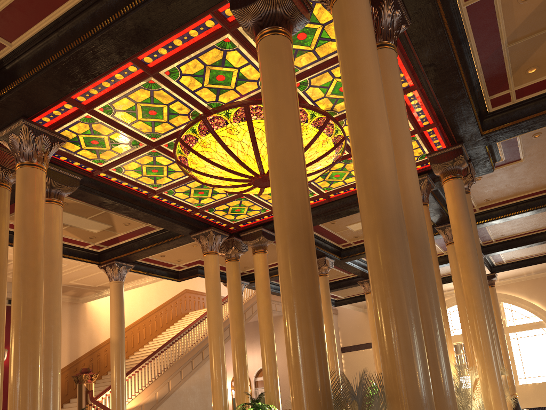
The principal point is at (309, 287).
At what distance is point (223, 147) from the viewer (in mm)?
7168

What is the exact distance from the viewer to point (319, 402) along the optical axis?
371cm

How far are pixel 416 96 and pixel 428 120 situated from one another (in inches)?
31.9

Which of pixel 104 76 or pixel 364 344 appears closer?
pixel 104 76

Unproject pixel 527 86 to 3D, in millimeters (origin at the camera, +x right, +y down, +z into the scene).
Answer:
(3391, -3161, 7301)

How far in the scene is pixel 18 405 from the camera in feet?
18.1

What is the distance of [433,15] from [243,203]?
5.91 metres

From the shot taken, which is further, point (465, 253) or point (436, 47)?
point (465, 253)

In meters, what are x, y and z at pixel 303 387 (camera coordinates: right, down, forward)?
(-0.04, 0.80, 3.74)

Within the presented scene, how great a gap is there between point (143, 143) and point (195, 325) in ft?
32.1

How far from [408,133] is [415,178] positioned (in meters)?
0.50

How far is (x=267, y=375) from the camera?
10.5 m

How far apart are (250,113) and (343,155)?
243cm

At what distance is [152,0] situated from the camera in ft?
15.1

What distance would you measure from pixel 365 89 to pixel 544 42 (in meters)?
4.03

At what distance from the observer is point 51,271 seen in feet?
23.2

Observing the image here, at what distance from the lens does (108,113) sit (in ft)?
21.9

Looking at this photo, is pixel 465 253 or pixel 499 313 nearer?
pixel 465 253

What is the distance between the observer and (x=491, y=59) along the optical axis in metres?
6.56

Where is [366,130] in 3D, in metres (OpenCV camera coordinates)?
(0.45, -1.29, 3.81)

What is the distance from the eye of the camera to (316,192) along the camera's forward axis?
10065mm

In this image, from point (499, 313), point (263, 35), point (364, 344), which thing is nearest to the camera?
point (263, 35)

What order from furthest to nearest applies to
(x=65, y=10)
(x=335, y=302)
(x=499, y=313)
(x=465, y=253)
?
(x=335, y=302), (x=499, y=313), (x=465, y=253), (x=65, y=10)
